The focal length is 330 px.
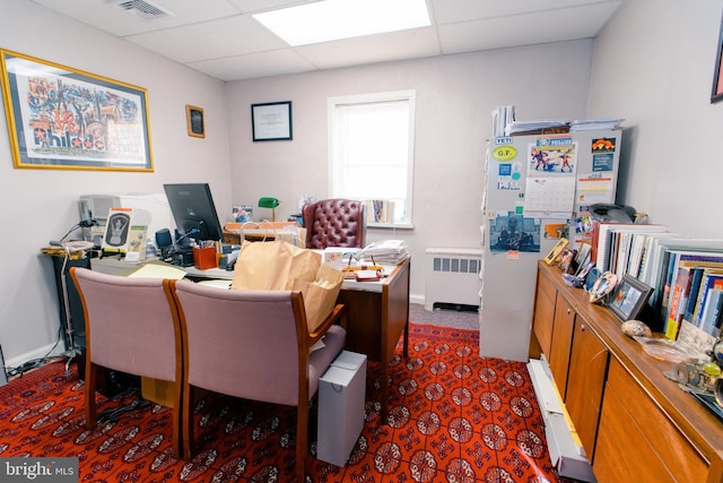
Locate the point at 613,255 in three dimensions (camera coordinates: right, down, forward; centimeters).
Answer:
(113, 6, 146)

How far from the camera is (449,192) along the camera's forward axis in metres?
3.44

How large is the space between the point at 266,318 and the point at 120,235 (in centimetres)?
159

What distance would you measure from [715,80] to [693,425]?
1.43m

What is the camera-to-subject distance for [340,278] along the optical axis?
1508 millimetres

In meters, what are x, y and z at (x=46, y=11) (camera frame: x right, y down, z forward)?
(-2.25, -1.64, 2.33)

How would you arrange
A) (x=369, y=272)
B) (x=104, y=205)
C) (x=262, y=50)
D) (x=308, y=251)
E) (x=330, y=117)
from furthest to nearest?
(x=330, y=117), (x=262, y=50), (x=104, y=205), (x=369, y=272), (x=308, y=251)

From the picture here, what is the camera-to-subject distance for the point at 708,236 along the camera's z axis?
134cm

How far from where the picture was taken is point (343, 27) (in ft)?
8.77

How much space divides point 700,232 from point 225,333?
6.64ft

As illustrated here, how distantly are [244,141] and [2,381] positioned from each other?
10.1ft

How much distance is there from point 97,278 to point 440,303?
9.69 feet

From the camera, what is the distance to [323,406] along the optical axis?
145 cm

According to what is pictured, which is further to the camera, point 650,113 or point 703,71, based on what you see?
point 650,113

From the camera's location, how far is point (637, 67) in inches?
80.4

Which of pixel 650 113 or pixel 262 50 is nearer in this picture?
pixel 650 113

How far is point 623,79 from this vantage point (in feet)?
7.39

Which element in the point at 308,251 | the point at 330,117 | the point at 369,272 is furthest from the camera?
the point at 330,117

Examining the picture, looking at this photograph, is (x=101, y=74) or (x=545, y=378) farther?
(x=101, y=74)

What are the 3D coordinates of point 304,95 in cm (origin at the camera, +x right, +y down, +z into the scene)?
(-66, -169, 377)

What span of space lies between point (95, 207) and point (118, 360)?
158cm

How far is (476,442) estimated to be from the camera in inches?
65.4

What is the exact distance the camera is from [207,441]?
65.2 inches
